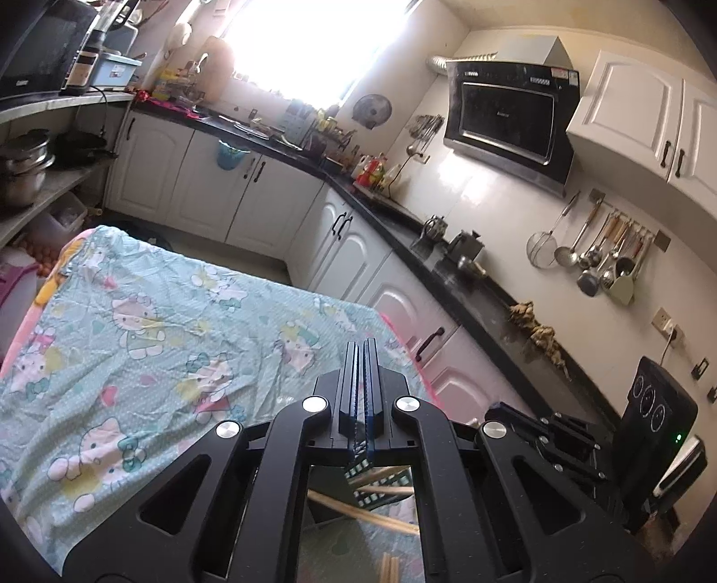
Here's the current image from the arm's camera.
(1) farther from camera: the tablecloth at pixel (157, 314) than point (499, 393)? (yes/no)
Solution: no
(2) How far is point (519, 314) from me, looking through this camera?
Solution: around 87.8 cm
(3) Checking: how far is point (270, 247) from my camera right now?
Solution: around 167.1 cm
